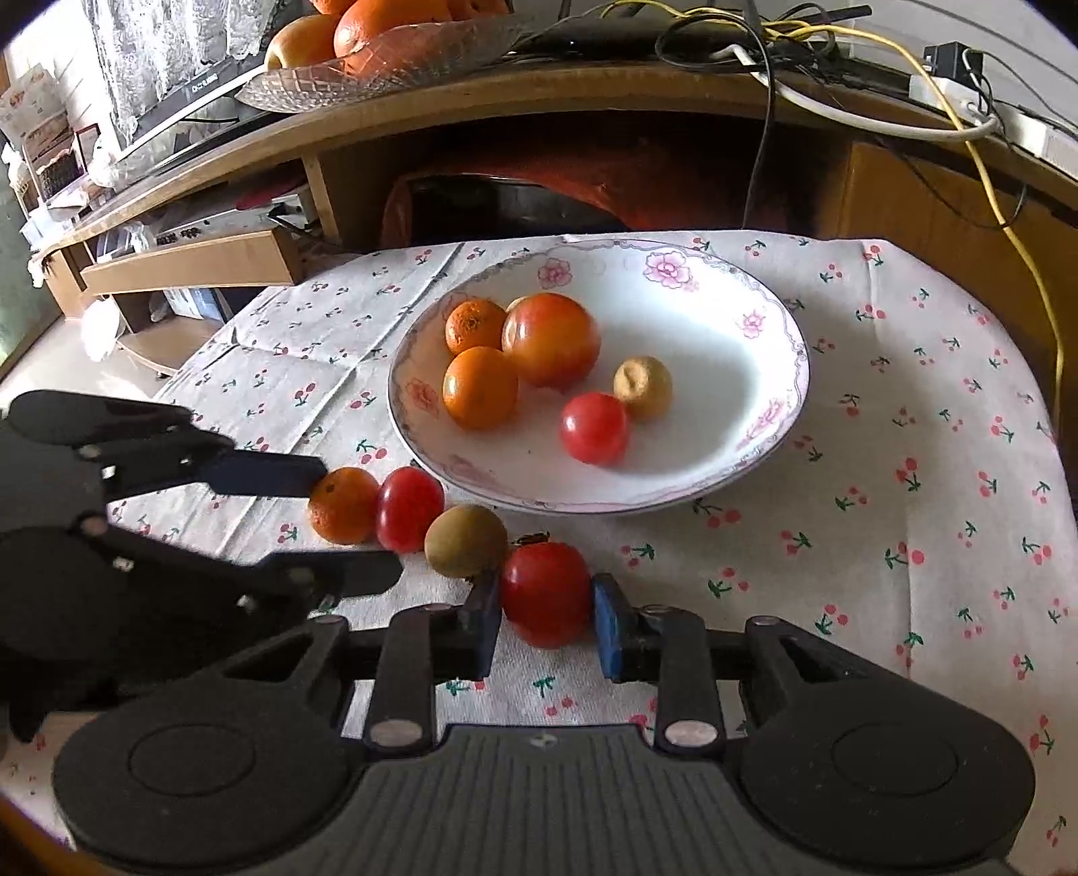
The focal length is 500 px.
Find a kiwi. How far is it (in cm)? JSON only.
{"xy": [465, 542], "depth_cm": 16.8}
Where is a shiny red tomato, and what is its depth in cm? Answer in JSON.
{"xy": [597, 418], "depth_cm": 18.4}
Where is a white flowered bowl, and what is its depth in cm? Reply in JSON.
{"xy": [732, 348], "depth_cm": 22.2}
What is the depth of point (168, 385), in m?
0.308
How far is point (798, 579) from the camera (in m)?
0.159
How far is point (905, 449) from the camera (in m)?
0.182
